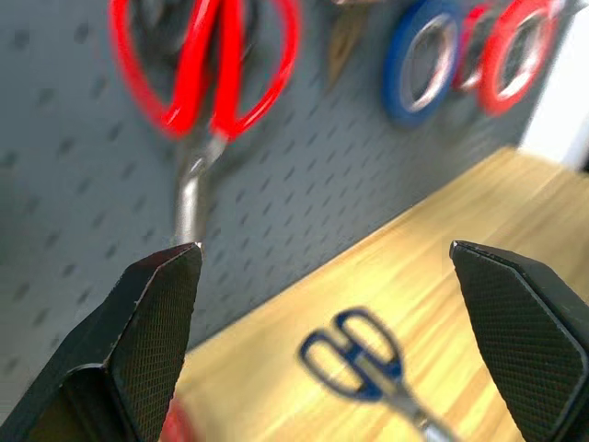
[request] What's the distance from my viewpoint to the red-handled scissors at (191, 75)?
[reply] 16.8 cm
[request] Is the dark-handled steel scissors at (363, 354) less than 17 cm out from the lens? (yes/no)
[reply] no
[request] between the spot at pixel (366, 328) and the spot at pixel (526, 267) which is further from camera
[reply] the spot at pixel (366, 328)
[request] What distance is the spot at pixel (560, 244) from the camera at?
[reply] 41.8 cm
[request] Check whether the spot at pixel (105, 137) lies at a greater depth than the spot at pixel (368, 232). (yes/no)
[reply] no
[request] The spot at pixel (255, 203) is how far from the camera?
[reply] 29.0 cm
